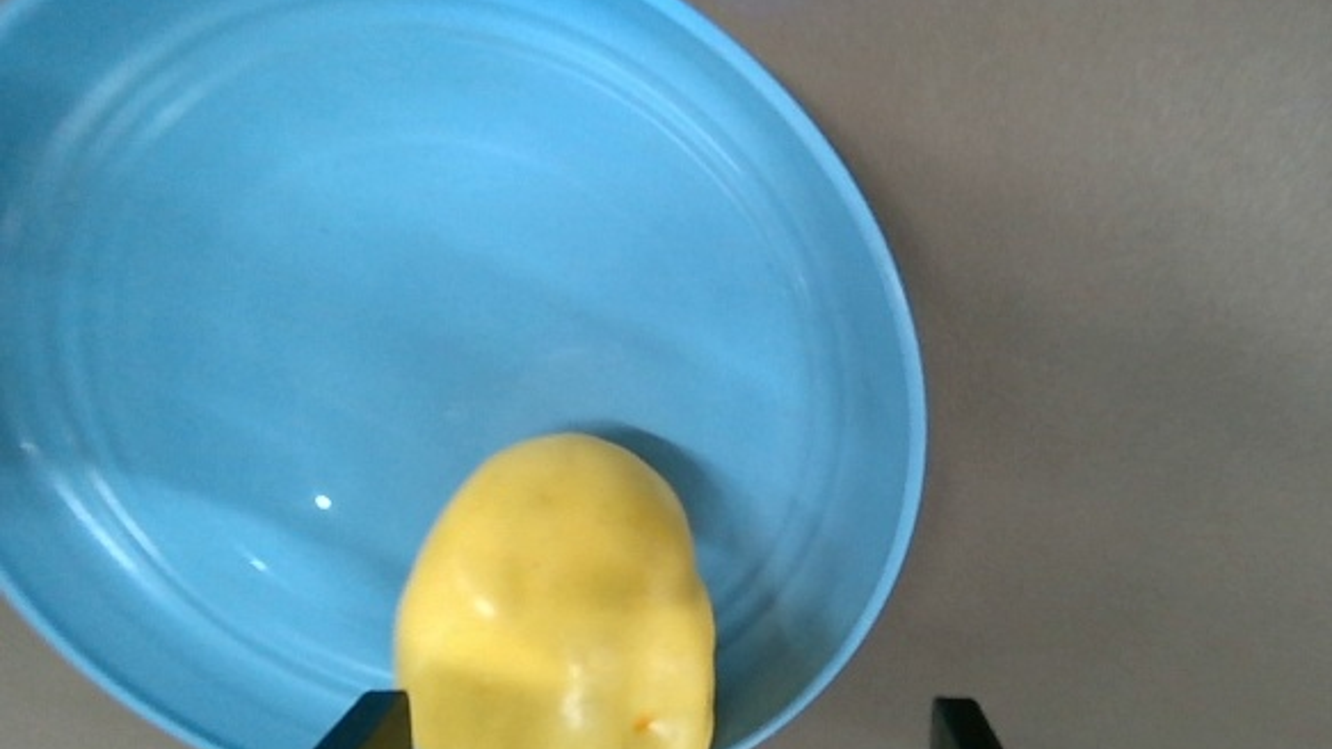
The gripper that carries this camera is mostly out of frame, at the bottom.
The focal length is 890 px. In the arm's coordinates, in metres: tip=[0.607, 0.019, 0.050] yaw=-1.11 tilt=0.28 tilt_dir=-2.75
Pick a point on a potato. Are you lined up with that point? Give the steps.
Potato: pixel (560, 642)
Where the gripper would land: (682, 679)
Offset right in the picture ≈ -0.021 m
Offset up in the picture ≈ 0.016 m
Picture right, in the arm's axes = (cos(yaw), sin(yaw)) = (cos(-1.11), sin(-1.11)) = (0.445, -0.896)
Picture up, in the arm's axes = (-sin(yaw), cos(yaw)) = (0.896, 0.445)
Move = offset right × picture right + offset up × picture up = -0.021 × (0.445, -0.896) + 0.016 × (0.896, 0.445) = (0.005, 0.026) m
Goal = tip + move = (0.607, 0.019) + (0.005, 0.026) = (0.612, 0.045) m
Distance to move = √(0.005² + 0.026²) = 0.026 m
Lined up (within 0.02 m)? 0.026 ≥ 0.02, so no
